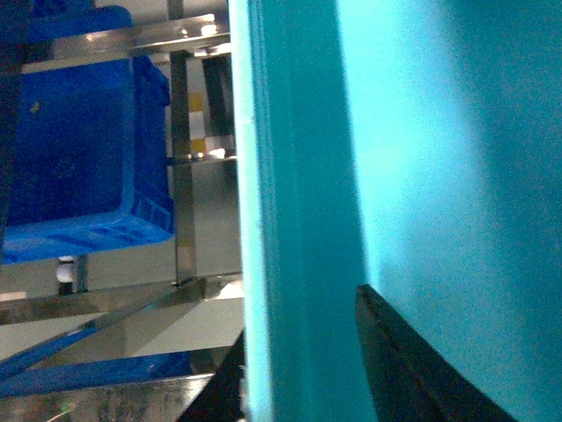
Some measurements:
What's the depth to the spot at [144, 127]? 50.4 centimeters
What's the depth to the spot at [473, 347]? 14.7 centimeters
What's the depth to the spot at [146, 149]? 49.7 centimeters
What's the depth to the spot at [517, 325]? 15.2 centimeters
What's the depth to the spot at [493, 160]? 16.7 centimeters
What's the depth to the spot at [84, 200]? 59.9 centimeters
